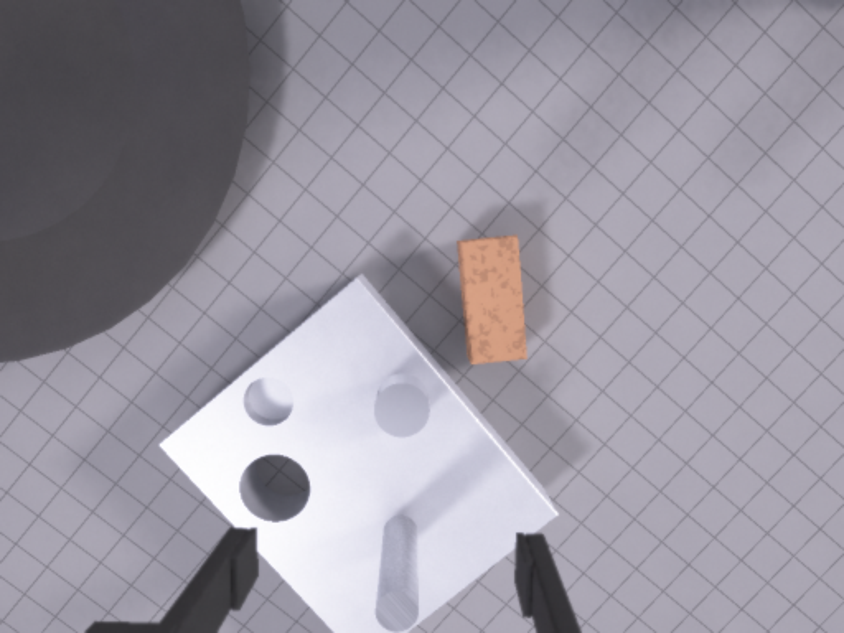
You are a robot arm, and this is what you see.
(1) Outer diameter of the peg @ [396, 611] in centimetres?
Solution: 1.5 centimetres
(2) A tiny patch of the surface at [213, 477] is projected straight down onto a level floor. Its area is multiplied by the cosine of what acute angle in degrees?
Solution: 0 deg
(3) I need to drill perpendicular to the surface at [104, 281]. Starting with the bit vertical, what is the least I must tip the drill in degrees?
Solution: 13 deg
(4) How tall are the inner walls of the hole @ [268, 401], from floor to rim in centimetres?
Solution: 0.9 centimetres
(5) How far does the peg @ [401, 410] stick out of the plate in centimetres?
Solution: 1.7 centimetres
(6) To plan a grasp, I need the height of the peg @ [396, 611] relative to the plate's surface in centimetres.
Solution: 5.8 centimetres
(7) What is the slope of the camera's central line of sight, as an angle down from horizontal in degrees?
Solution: 83 deg
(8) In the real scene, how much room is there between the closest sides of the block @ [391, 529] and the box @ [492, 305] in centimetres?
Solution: 1.3 centimetres
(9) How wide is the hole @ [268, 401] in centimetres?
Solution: 2.2 centimetres
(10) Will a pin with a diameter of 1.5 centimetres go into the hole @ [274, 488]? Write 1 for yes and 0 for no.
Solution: 1
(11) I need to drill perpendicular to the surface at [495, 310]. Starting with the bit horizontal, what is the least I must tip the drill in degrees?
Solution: 90 deg
